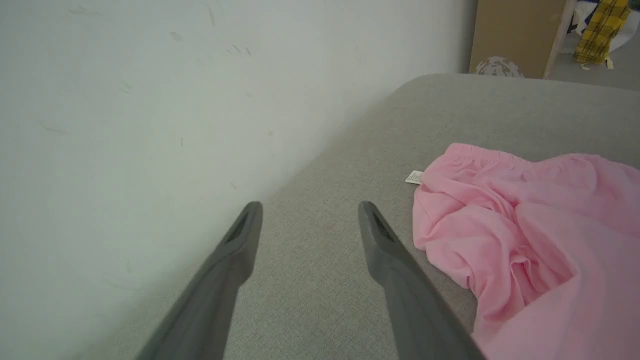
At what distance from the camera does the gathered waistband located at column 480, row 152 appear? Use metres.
0.31 m
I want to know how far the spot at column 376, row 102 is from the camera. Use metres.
0.73 m
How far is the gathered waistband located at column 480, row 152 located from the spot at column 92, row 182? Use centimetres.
53 cm
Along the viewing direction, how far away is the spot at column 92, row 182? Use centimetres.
34 cm
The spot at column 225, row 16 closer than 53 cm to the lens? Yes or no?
yes
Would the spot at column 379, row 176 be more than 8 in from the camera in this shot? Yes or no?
yes
